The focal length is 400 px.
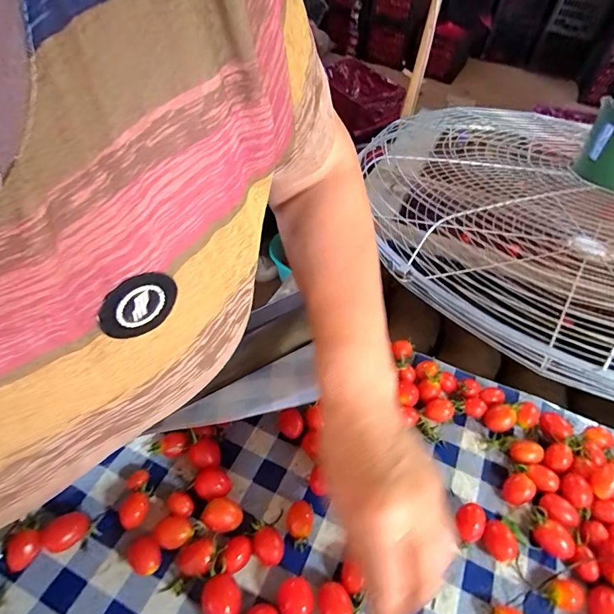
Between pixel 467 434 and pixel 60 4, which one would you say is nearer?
pixel 60 4

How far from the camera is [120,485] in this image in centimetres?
37.1

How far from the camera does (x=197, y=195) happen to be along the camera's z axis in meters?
0.193

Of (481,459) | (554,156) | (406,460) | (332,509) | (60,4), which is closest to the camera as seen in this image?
(60,4)

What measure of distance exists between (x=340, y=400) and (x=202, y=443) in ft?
0.552

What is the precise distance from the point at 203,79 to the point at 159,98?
0.021 m

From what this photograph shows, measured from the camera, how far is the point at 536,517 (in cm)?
35.6

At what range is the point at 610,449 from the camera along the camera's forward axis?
0.405 metres

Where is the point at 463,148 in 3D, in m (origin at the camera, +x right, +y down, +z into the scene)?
(0.365, -0.369, 0.939)

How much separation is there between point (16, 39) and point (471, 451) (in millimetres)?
450

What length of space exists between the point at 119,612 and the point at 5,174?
12.72 inches

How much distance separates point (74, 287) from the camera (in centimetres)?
17.5

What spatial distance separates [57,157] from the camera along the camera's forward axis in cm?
15.7

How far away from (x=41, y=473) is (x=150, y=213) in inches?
5.47

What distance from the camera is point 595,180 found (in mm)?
540

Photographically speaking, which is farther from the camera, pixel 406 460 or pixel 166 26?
pixel 406 460

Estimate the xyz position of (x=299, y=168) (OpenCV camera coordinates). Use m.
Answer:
(-0.005, -0.097, 0.285)

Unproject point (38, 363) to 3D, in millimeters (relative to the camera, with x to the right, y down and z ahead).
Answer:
(-117, 25, 178)

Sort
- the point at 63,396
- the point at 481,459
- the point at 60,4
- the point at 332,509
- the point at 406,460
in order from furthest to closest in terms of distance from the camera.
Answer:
the point at 481,459 > the point at 332,509 > the point at 406,460 > the point at 63,396 > the point at 60,4

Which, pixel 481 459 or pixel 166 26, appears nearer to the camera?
pixel 166 26

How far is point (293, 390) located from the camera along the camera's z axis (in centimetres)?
37.4

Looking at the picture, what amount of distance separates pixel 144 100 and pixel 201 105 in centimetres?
2.4

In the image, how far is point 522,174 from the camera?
832 mm
